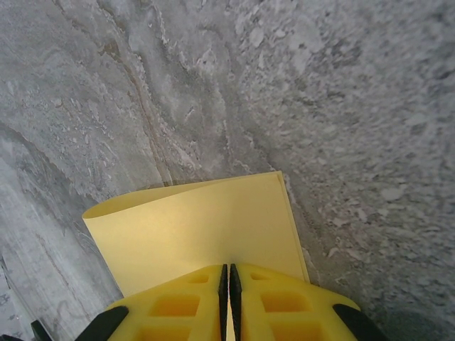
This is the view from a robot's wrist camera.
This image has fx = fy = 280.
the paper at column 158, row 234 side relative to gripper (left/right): left
